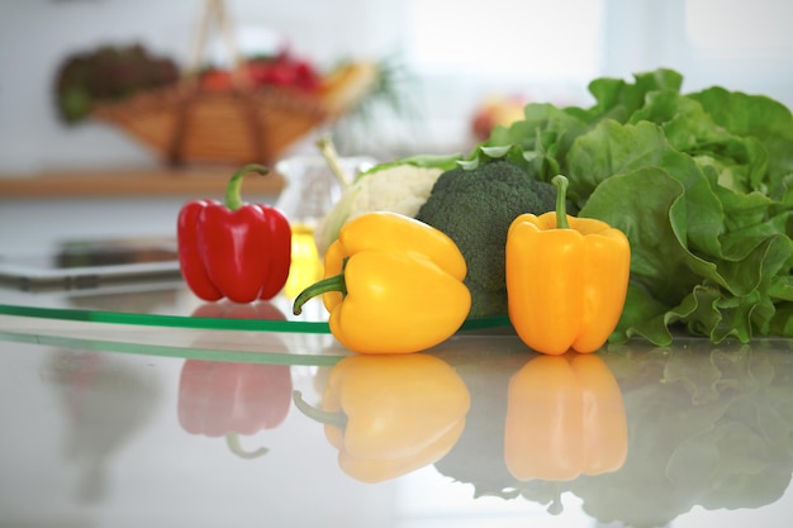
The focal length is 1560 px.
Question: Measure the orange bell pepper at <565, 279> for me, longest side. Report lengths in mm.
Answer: 123 mm

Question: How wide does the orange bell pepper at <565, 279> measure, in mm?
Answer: 87 mm

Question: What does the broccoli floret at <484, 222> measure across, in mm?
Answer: 117 mm

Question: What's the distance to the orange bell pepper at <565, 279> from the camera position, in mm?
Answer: 1107 mm

